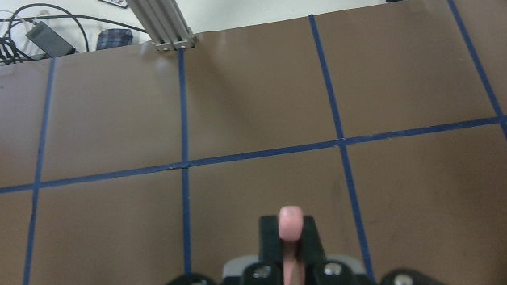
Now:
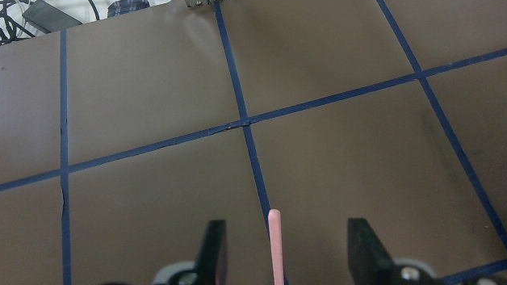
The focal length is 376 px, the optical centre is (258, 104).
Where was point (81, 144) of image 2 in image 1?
[52, 164]
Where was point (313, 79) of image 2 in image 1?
[249, 133]
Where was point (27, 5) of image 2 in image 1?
[32, 24]
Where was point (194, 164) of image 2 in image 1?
[138, 196]
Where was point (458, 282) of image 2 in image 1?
out of view
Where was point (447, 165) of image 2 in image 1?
[343, 229]
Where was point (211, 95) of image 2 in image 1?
[162, 136]
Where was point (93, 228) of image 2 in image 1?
[50, 238]
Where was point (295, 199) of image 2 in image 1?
[211, 238]
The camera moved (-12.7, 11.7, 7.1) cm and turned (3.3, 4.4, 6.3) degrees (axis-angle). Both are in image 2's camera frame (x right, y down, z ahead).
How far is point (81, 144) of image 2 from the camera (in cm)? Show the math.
Same point in image 1: (52, 164)
Lens distortion: small
Corrected for the turn = (52, 164) rotated by (-3.3, -4.4, -6.3) degrees = (19, 215)
Parallax in y = 215 - 144 = 71 px
Pixels from centre = 215 - 104 = 111 px
Depth = (focal length * move down - pixels from centre * move ahead) / parallax = (376 * 11.7 - 111 * 7.1) / 71 = (4399.2 - 788.1) / 71 = 3611.1 / 71 = 50.9 cm
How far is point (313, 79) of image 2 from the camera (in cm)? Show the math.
Same point in image 1: (249, 133)
Lens distortion: small
Corrected for the turn = (249, 133) rotated by (-3.3, -4.4, -6.3) degrees = (224, 157)
Parallax in x = 224 - 313 = -89 px
Pixels from centre = 224 - 258 = -34 px
Depth = (focal length * move right - pixels from centre * move ahead) / parallax = (376 * (-12.7) - (-34) * 7.1) / (-89) = (-4775.2 - (-241.4)) / (-89) = -4533.8 / (-89) = 50.9 cm
